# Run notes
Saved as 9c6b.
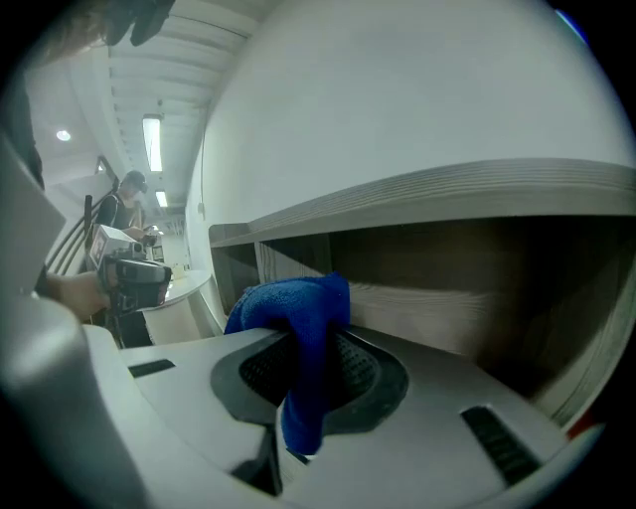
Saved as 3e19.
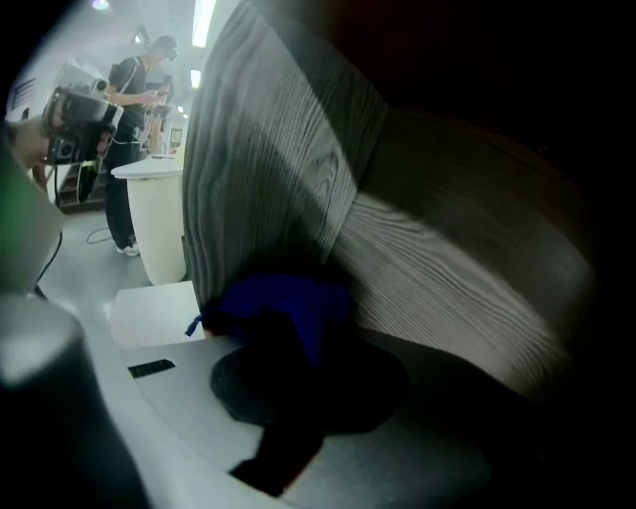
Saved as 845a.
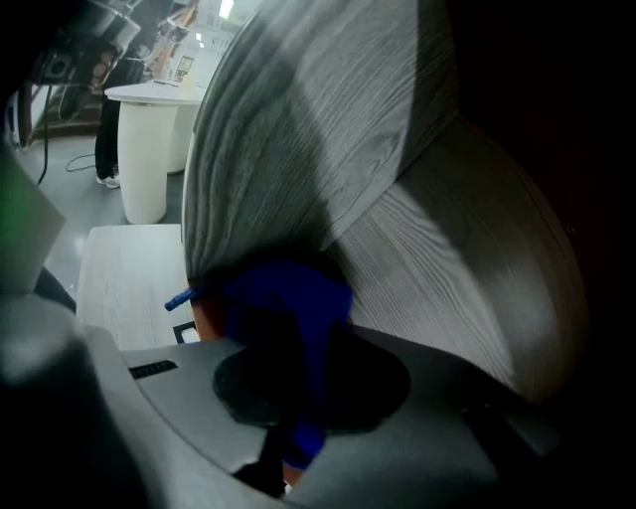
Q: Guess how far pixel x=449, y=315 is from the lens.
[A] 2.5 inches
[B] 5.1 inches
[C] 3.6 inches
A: [C] 3.6 inches
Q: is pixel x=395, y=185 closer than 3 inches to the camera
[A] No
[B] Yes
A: [A] No
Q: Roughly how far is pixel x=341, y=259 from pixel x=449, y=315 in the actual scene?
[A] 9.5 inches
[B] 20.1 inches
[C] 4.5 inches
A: [C] 4.5 inches
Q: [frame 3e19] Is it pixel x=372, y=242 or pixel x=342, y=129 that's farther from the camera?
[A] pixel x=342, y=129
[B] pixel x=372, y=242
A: [B] pixel x=372, y=242
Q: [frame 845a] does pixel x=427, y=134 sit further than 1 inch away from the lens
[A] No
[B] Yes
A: [B] Yes
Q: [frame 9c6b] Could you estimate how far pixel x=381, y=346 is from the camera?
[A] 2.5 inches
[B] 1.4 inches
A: [A] 2.5 inches
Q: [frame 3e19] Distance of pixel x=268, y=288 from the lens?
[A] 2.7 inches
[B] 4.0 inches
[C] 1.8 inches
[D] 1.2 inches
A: [B] 4.0 inches
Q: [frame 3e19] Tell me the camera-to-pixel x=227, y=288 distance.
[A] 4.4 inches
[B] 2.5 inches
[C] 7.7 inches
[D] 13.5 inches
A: [A] 4.4 inches
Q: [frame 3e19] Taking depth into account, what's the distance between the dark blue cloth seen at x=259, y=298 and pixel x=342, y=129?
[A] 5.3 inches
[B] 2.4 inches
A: [A] 5.3 inches
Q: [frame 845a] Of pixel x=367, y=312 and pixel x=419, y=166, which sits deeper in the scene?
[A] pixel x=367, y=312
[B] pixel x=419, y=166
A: [A] pixel x=367, y=312
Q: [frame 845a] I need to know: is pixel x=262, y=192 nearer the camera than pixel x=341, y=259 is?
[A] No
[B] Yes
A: [B] Yes
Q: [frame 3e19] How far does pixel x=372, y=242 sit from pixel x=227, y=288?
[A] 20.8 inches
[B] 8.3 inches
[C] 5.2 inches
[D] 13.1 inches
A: [C] 5.2 inches
